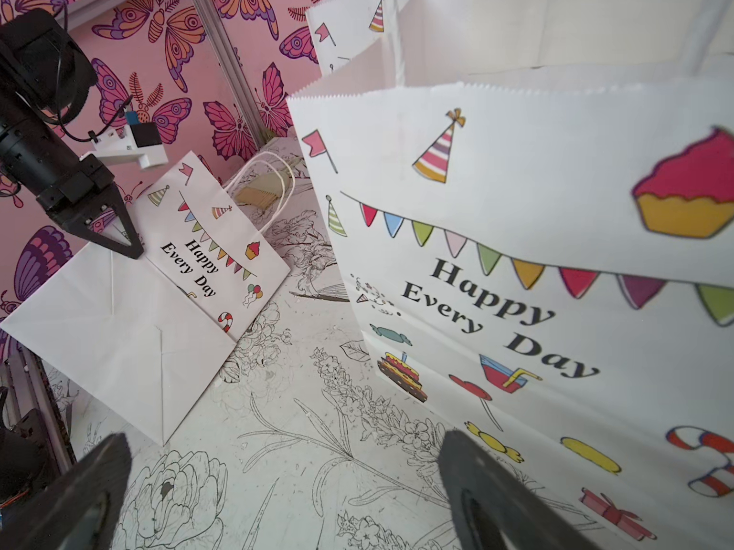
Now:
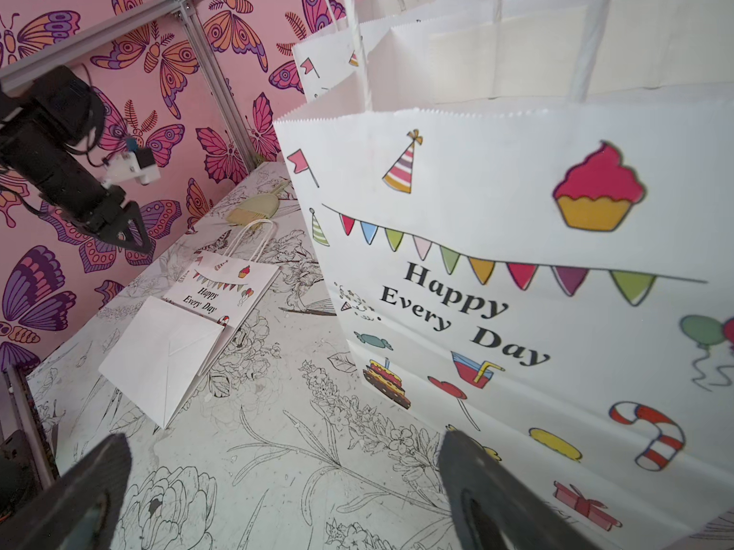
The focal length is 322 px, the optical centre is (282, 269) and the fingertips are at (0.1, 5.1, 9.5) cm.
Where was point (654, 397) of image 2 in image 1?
[728, 426]
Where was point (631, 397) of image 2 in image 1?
[697, 423]
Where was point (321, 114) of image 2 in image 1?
[342, 89]
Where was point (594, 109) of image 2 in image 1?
[708, 85]
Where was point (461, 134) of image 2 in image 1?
[516, 115]
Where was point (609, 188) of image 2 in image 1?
[714, 187]
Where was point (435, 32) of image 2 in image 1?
out of view
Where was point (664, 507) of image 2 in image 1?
[714, 530]
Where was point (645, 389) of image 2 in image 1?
[716, 416]
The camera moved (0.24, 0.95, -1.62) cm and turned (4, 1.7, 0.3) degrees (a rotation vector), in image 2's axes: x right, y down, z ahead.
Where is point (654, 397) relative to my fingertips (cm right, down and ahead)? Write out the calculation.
Same point in image 1: (728, 426)
Lens distortion: small
Without the rotation = (728, 426) rotated by (-4, -1.7, -0.3) degrees = (717, 445)
Shift in x = 717 − 654 = 63 px
Pixels from centre = 717 − 282 = 435 px
Depth = (focal length × move right − pixels from centre × move ahead) ÷ shift = (322 × 0.24 − 435 × (-1.62)) ÷ 63 = (77.28 − (-704.7)) ÷ 63 = 781.98 ÷ 63 = 12.4 cm
Right of the camera ≈ 14.4 cm
Down from the camera ≈ 4.6 cm
Offset = (right, down, depth) − fingertips = (14.4, 4.6, 12.4) − (0.1, 5.1, 9.5) = (14.3, -0.5, 2.9) cm
Is that point where the fingertips would close? no
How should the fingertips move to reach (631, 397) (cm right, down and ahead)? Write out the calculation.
Same point in image 1: (697, 423)
Lens distortion: small
Without the rotation = (697, 423) rotated by (-4, -1.7, -0.3) degrees = (687, 443)
Shift in x = 687 − 631 = 56 px
Pixels from centre = 687 − 282 = 405 px
Depth = (focal length × move right − pixels from centre × move ahead) ÷ shift = (322 × 0.24 − 405 × (-1.62)) ÷ 56 = (77.28 − (-656.1)) ÷ 56 = 733.38 ÷ 56 = 13.1 cm
Right of the camera ≈ 14.2 cm
Down from the camera ≈ 4.9 cm
Offset = (right, down, depth) − fingertips = (14.2, 4.9, 13.1) − (0.1, 5.1, 9.5) = (14.1, -0.2, 3.6) cm
Is that point where the fingertips would close? no
